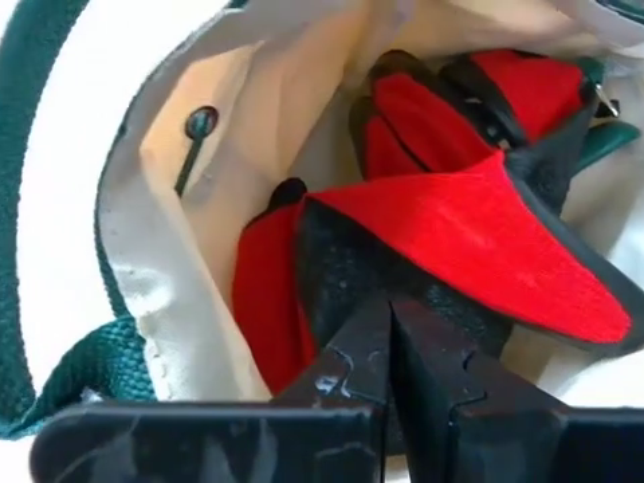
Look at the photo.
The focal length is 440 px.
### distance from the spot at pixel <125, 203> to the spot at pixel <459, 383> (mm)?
Close to 78 millimeters.

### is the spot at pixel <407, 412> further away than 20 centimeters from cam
no

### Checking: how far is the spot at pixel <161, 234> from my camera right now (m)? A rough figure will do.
About 0.10 meters from the camera.

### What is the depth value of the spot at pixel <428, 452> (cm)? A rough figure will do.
The depth is 7 centimeters.

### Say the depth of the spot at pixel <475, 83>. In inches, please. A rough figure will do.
The depth is 6 inches.

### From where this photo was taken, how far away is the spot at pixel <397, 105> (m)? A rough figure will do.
0.15 meters or so.

